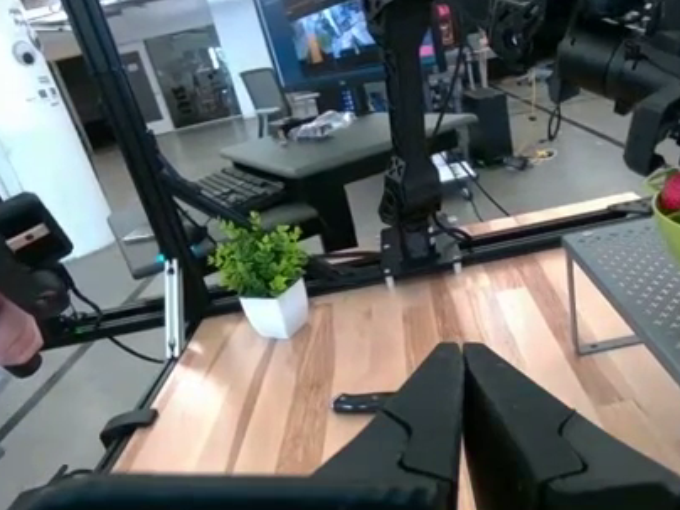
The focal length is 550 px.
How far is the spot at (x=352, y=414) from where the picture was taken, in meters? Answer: 0.579 meters.
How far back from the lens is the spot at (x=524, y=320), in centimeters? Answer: 66.1 centimeters.
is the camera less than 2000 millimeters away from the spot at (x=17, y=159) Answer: No.
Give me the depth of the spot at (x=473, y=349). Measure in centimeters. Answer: 9.8 centimeters.
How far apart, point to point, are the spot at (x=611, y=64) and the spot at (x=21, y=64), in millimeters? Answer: 4190 millimeters.
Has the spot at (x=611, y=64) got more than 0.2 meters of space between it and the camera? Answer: Yes.
